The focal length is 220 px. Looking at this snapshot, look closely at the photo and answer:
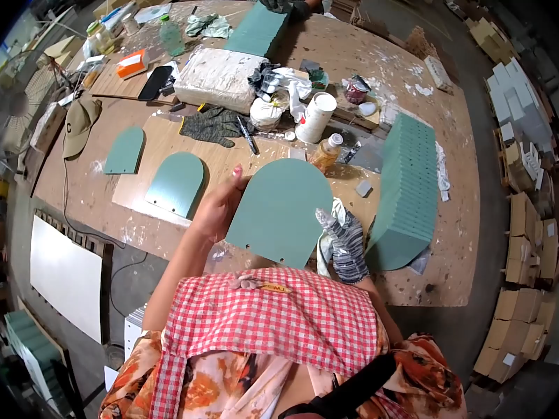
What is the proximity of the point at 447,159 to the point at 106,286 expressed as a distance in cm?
233.3

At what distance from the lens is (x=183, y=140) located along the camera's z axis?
1.935 feet

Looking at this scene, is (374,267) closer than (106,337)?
Yes

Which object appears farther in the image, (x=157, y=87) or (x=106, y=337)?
(x=106, y=337)

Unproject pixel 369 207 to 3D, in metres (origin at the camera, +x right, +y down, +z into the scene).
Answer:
(0.276, -0.008, 0.621)

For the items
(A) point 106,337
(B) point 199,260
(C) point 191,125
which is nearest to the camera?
(B) point 199,260

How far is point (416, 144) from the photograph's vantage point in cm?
52.1

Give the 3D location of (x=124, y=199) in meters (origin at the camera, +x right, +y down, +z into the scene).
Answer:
(-0.473, -0.032, 0.531)

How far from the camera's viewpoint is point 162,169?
546mm

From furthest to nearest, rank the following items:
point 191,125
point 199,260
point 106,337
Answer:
point 106,337 > point 191,125 > point 199,260

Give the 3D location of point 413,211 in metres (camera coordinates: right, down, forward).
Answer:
(0.340, 0.004, 0.470)

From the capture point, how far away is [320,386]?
0.472ft

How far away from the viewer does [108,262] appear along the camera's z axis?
123.9 cm

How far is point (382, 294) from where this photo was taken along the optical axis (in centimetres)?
58.2

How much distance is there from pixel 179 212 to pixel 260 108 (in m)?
0.356

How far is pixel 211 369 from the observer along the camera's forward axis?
0.149m

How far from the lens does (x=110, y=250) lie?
1257 mm

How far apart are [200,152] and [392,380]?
2.159 ft

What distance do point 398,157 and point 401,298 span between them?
44.8 centimetres

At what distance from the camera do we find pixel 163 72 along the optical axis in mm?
572

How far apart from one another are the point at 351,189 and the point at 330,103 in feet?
0.867

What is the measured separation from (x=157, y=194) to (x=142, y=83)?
0.460 meters

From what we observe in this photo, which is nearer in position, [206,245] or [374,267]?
[206,245]
